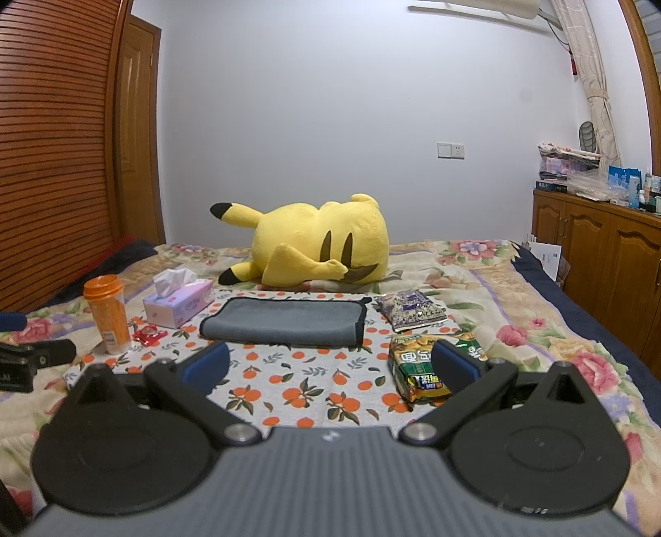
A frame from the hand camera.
pixel column 323, row 119 depth value (meters) ... 1.73
pixel column 452, row 331 depth value (meters) ... 0.54
pixel column 160, row 153 depth value (meters) ... 1.89
pixel column 479, row 127 depth value (meters) ... 1.61
pixel column 283, row 80 depth value (meters) ... 1.67
pixel column 238, row 25 depth value (meters) ... 1.55
pixel column 243, row 194 range from camera (meters) ... 1.93
